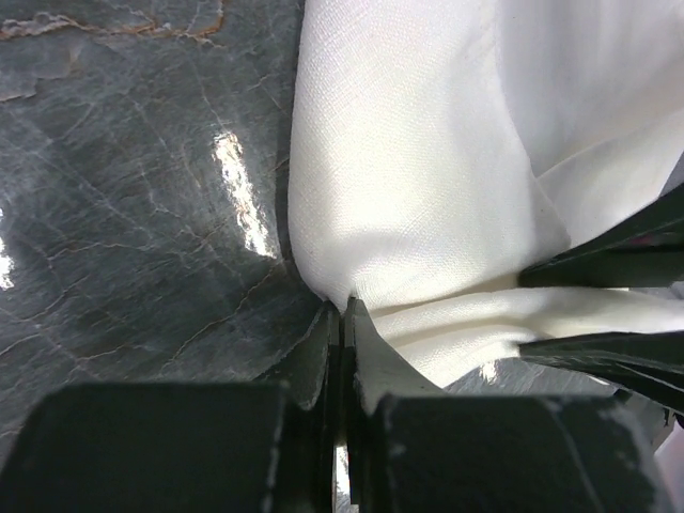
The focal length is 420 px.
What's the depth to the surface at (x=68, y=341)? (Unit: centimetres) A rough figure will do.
11

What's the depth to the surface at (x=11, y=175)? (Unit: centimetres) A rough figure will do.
9

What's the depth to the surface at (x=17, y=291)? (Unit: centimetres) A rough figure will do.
10

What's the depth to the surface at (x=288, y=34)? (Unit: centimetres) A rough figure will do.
12

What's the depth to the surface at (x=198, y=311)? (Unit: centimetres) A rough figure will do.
13

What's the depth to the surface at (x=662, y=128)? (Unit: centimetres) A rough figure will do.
22

